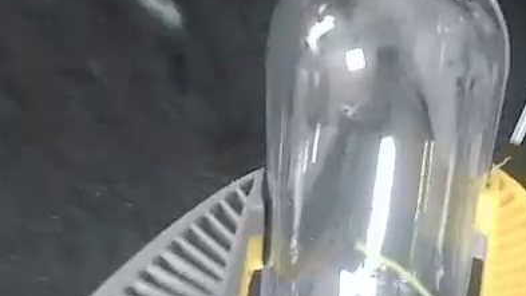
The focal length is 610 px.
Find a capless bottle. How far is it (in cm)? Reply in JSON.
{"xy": [386, 44], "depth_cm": 11.0}
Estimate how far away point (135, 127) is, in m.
0.177
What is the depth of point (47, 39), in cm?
16.8
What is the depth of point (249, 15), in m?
0.165
